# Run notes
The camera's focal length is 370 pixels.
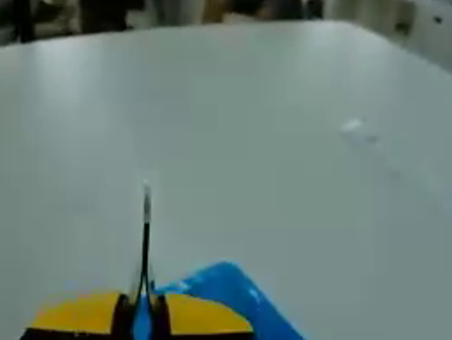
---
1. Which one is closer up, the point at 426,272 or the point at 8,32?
The point at 426,272.
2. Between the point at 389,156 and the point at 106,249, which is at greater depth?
The point at 389,156.
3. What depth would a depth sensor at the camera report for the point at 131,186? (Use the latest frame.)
33.7 centimeters.
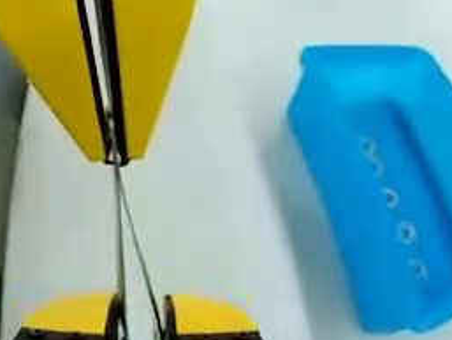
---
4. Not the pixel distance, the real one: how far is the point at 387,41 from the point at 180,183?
26.4 centimeters.
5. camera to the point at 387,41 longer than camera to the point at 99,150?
Yes.
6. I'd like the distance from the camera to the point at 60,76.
6.9 centimeters.
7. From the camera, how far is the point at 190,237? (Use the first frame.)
30.2 centimeters.
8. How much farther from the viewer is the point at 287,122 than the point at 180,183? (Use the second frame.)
4.1 centimeters.
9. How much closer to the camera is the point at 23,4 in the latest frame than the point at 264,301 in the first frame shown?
13.7 centimeters.
